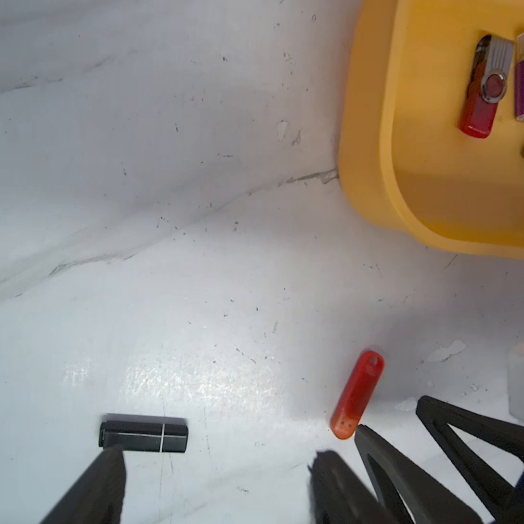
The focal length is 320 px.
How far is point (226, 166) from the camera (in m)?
0.198
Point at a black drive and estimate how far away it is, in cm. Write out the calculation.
Location: (143, 434)
Endpoints: (99, 431), (187, 436)
Size in the image = √((187 − 99)² + (436 − 431)²) = 88 px
Actual size ≈ 5.6 cm
Depth = focal length × actual size / size in the image = 320 × 5.6 / 88 = 20.4 cm
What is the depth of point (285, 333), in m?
0.221
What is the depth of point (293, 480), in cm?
24.1
